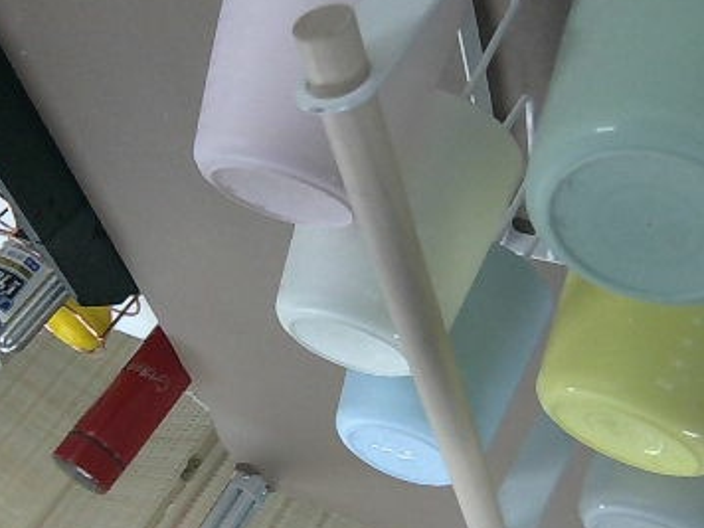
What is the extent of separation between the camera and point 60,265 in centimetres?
69.2

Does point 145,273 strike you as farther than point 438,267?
Yes

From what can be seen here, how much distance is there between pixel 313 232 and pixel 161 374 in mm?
598

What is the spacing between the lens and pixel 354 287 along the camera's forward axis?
290 mm

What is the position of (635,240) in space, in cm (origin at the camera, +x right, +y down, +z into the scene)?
(6.2, -0.5, 20.4)

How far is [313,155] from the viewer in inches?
9.69

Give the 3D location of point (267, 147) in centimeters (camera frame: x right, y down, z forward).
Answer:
(-2.2, -3.1, 24.6)

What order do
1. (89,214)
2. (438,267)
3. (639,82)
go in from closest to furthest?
(639,82)
(438,267)
(89,214)

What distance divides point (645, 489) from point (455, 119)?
0.134 m

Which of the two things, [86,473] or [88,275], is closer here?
[88,275]

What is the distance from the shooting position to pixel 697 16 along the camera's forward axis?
19.2cm

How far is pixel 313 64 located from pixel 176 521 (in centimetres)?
139.5

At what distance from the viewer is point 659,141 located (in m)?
0.182

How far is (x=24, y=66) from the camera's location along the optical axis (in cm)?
59.9

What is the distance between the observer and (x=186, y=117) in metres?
0.549

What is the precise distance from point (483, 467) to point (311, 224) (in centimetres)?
9.9

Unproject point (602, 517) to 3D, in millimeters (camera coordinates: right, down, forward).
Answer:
(84, 85, 306)

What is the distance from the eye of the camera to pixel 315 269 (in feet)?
0.973

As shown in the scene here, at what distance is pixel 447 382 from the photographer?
268 millimetres

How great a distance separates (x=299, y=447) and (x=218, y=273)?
0.813ft

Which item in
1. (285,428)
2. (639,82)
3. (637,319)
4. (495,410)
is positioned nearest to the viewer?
(639,82)

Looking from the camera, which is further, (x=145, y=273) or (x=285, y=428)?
(x=285, y=428)

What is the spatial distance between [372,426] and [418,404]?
0.020 m
